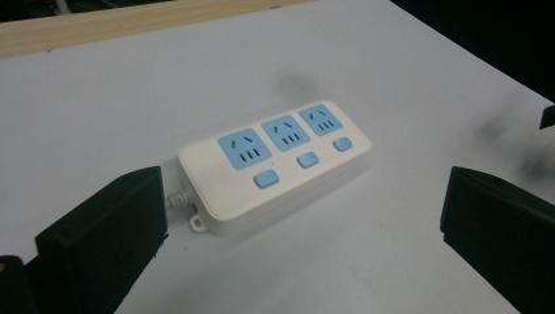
I'm trying to figure out how much farther back the spot at pixel (458,164) is than the spot at pixel (331,158). Any idea? [mm] Leave out the unit.
Answer: 80
Is distance camera to the strip located at (275,162) smaller than 140 mm?
Answer: No.
Tell me the distance from the camera to the spot at pixel (43,143). [mm] Leave out the unit.
Answer: 225
Find the distance between the spot at pixel (224,198) and the camera. [mm] Leave out the unit.
Answer: 200
need distance the spot at pixel (331,158) to the strip located at (275,162)
[mm] Leave out the unit.
Answer: 51
I need the actual distance from the spot at pixel (262,37) to the spot at pixel (43,143), not the on-screen one. [mm] Leave out the unit.
Answer: 275
Estimate the depth separation of the spot at pixel (262,37) relative to the spot at pixel (26,240). [mm] Leave out the unit.
Answer: 201
